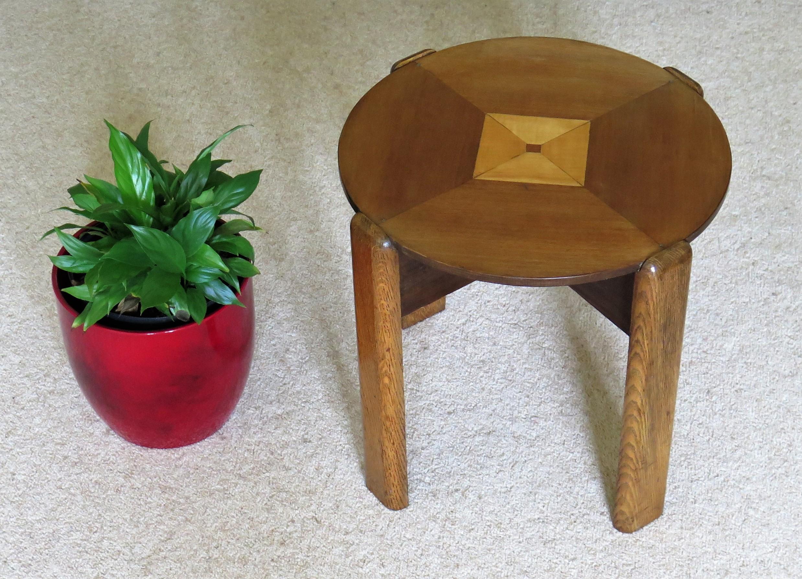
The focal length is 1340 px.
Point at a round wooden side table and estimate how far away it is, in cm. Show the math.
Pixel: (532, 218)
Opposite edges: (516, 38), (616, 527)
Apparent size = sqrt((616 - 516)^2 + (527 - 38)^2) = 499 px
Real size ≈ 55.5 cm
Distance from the camera = focal length * real size / apparent size = 1340 * 55.5 / 499 = 149.0 cm
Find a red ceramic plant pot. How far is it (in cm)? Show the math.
Pixel: (163, 372)
Opposite edges: (73, 369), (248, 372)
Apparent size = sqrt((248 - 73)^2 + (372 - 369)^2) = 175 px
Real size ≈ 20.7 cm
Distance from the camera = focal length * real size / apparent size = 1340 * 20.7 / 175 = 158.5 cm
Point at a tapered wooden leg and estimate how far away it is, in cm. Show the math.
Pixel: (379, 362)
Opposite edges: (367, 218), (389, 507)
Apparent size = sqrt((389 - 367)^2 + (507 - 218)^2) = 290 px
Real size ≈ 32.7 cm
Distance from the camera = focal length * real size / apparent size = 1340 * 32.7 / 290 = 151.1 cm
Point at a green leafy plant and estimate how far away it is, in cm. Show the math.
Pixel: (158, 235)
Opposite edges: (60, 268), (257, 184)
Apparent size = sqrt((257 - 60)^2 + (268 - 184)^2) = 214 px
Real size ≈ 24.2 cm
Distance from the camera = focal length * real size / apparent size = 1340 * 24.2 / 214 = 151.5 cm
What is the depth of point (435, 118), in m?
1.540
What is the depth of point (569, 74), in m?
1.598
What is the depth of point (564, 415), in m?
1.712
